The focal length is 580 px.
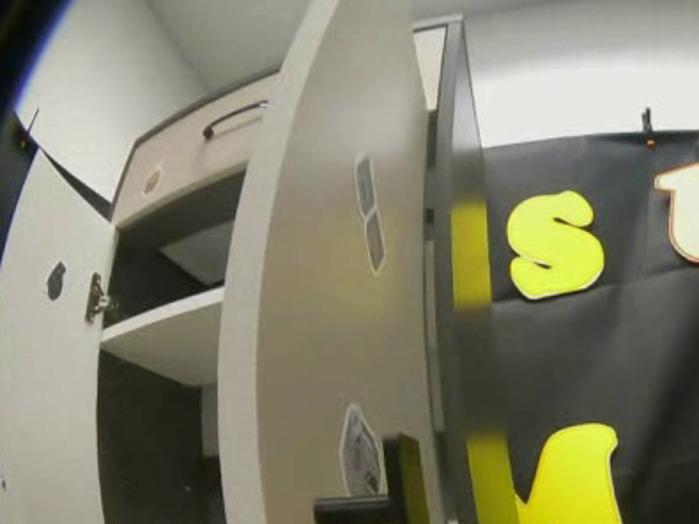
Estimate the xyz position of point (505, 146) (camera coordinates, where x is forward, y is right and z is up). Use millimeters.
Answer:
(1210, 325, 297)

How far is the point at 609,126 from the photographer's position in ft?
4.04

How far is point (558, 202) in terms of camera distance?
1.08 metres

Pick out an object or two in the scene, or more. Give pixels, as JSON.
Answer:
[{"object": "door handle", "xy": [383, 510]}]

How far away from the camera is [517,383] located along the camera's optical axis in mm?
889

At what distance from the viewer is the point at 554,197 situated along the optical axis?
109.3cm

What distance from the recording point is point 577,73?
1406 millimetres

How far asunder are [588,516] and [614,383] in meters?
0.26

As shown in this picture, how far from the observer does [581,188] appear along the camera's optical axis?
109.3 cm

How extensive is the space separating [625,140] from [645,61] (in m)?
0.48

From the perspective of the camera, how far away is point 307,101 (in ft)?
0.65

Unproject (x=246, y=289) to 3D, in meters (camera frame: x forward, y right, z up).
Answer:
(0.157, -0.029, -0.007)

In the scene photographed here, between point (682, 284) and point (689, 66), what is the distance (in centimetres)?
93.3

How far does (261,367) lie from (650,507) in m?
0.82

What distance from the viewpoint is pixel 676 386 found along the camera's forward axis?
0.78 m

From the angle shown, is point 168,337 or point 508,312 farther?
point 508,312

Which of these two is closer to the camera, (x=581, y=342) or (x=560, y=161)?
(x=581, y=342)
